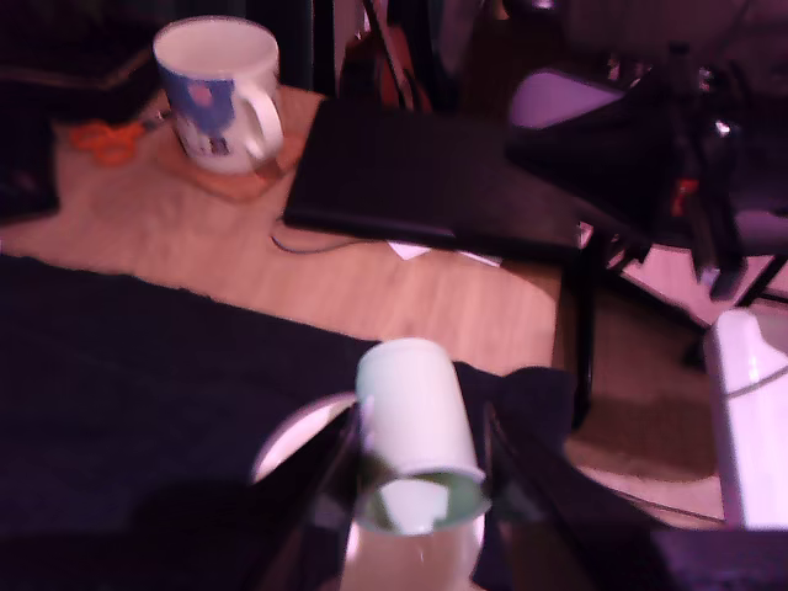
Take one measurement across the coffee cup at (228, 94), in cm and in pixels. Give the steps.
Actual size ≈ 6.8 cm
Endpoints: (168, 97), (274, 92)
Apparent size = √((274 − 168)² + (97 − 92)²) = 106 px
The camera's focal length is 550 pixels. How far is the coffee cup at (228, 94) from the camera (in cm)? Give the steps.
Distance = focal length × actual size ÷ apparent size = 550 × 6.8 ÷ 106 = 35.3 cm
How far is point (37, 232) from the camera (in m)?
0.363
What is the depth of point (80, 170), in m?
0.405
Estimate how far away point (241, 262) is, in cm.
36.4
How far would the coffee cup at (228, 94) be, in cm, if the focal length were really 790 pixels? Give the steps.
Distance = focal length × actual size ÷ apparent size = 790 × 6.8 ÷ 106 = 50.7 cm
